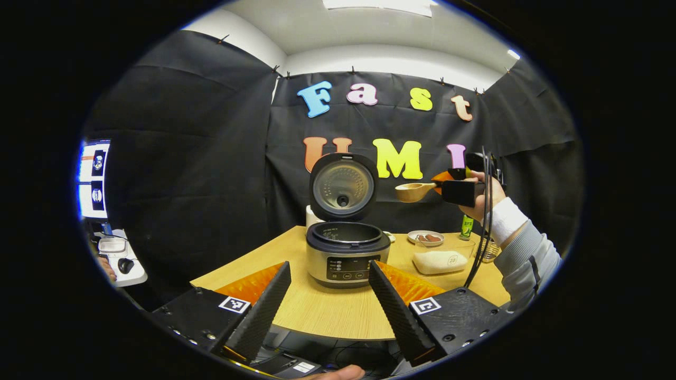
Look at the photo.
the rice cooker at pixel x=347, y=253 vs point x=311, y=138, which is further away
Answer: Point x=311, y=138.
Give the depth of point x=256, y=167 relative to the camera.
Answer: 95.0 centimeters.
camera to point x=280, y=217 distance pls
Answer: 104.5 centimeters.
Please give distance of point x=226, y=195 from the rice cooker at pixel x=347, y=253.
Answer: 77.0 centimeters.
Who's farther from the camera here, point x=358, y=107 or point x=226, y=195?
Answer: Point x=358, y=107.
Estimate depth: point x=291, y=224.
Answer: 104.6 centimeters.
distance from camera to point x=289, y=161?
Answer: 101.9 centimeters.
